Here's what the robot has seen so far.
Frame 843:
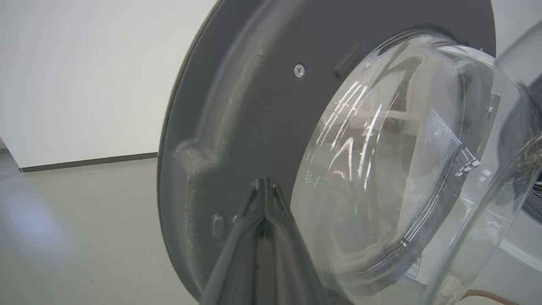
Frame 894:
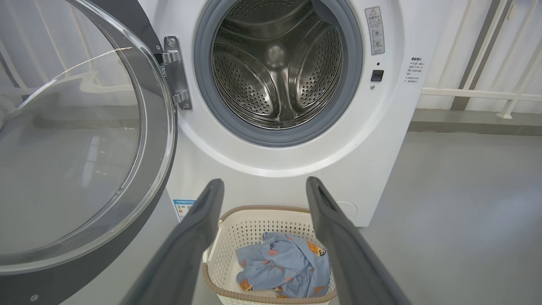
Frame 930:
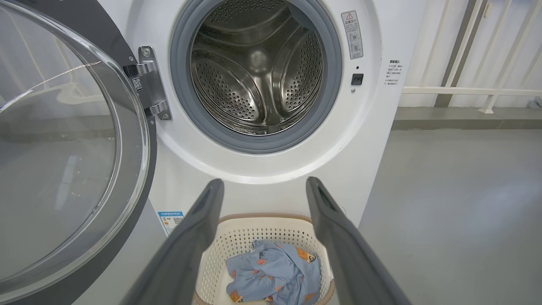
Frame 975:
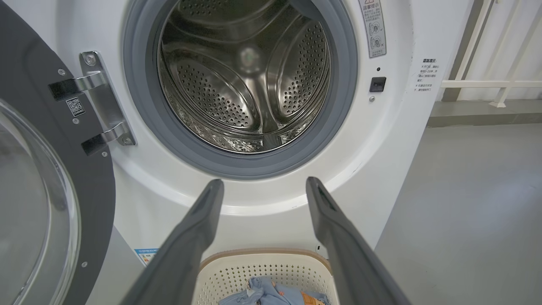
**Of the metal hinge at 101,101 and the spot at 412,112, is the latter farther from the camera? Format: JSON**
{"result": true}

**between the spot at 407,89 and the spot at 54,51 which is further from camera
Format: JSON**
{"result": "spot at 407,89"}

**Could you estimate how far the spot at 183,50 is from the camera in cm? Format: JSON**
{"result_cm": 53.2}

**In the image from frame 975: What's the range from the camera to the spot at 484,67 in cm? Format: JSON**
{"result_cm": 117.0}

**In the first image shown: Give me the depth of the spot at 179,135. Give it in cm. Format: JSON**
{"result_cm": 10.6}

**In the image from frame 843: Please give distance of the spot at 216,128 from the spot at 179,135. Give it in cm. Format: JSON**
{"result_cm": 1.9}

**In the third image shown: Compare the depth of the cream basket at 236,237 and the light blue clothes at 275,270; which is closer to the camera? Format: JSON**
{"result": "light blue clothes"}

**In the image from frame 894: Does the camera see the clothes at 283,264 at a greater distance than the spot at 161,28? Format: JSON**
{"result": true}

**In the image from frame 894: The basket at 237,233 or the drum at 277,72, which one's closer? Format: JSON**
{"result": "drum"}

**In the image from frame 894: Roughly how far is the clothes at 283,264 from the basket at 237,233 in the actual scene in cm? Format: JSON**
{"result_cm": 16.5}

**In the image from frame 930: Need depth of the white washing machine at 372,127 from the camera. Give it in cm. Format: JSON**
{"result_cm": 44.7}

